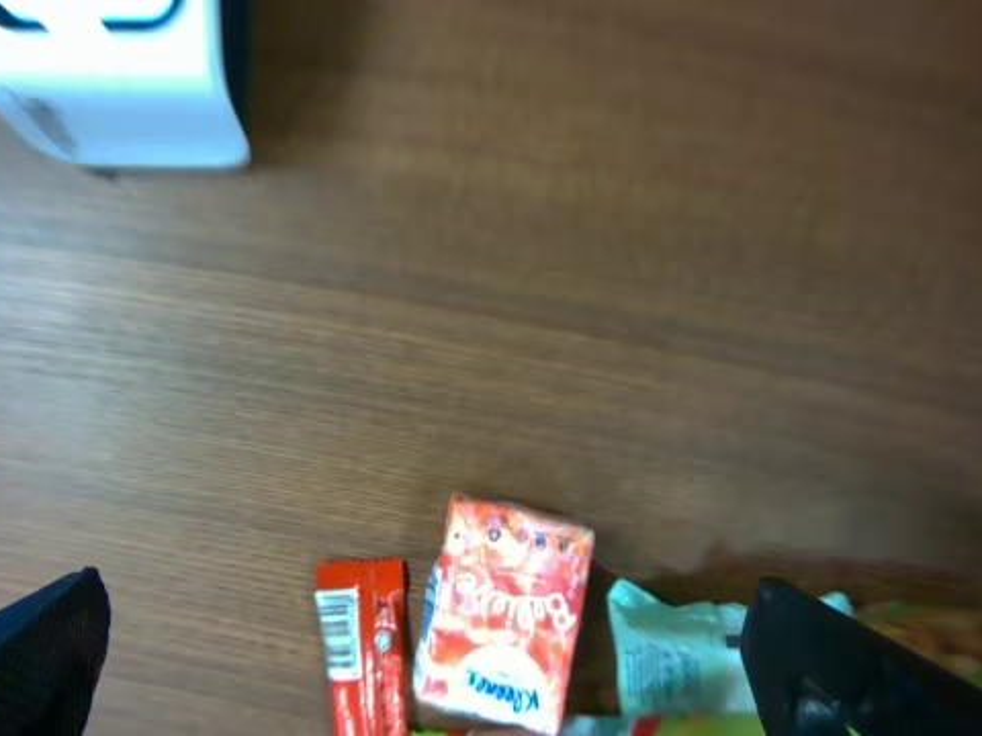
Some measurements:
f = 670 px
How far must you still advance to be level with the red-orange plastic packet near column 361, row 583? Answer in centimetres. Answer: 12.8 centimetres
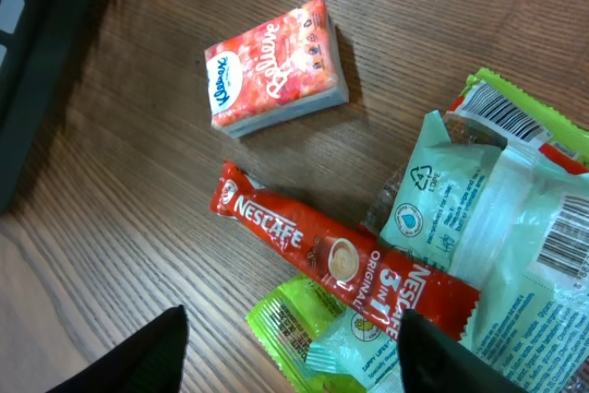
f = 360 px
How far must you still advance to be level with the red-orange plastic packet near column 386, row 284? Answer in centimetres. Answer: 3.8 centimetres
